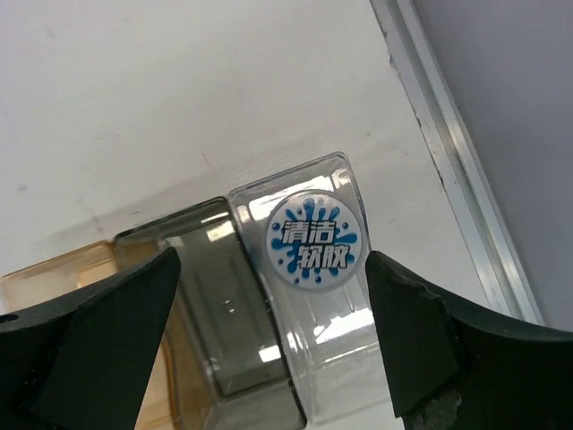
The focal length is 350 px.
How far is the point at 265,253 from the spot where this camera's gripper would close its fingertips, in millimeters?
64

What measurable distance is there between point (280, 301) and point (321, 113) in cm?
15.3

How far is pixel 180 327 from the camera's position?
0.27m

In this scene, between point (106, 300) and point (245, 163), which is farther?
point (245, 163)

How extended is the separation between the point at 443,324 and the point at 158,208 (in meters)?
0.25

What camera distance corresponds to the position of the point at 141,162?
28.8 cm

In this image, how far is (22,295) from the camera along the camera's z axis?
0.772 feet

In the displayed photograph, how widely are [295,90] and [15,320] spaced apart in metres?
0.26

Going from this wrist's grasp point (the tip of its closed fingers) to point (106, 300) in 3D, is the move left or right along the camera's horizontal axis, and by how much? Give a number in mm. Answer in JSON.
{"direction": "left", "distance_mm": 41}

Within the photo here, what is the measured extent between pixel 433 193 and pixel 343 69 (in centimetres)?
12.5

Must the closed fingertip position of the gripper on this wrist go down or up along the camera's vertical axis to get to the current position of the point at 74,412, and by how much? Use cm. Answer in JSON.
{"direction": "down", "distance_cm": 2.7}

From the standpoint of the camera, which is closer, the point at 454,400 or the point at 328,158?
the point at 454,400

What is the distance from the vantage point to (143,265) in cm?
12.2

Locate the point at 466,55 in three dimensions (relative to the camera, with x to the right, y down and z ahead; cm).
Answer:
(14.6, -13.5, 28.3)

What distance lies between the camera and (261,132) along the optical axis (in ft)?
0.94

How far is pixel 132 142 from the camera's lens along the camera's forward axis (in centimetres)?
28.8

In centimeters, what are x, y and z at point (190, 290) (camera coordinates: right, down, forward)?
(-8.0, 5.8, 28.9)

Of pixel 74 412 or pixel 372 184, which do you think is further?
pixel 372 184

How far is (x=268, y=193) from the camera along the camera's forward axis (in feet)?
0.72

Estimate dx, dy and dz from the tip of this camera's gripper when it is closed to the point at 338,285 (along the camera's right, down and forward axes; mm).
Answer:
(38, 23, 66)

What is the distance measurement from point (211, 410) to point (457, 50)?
1.158ft

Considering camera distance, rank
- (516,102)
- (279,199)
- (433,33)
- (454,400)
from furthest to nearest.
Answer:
(433,33) > (516,102) > (279,199) > (454,400)

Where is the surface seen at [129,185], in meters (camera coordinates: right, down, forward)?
(-0.130, -0.028, 0.288)

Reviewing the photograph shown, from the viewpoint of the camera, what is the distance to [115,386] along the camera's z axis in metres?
0.10

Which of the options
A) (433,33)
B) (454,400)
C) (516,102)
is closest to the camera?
(454,400)

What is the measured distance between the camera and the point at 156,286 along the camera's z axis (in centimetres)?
12.7

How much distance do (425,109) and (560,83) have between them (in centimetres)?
9.1
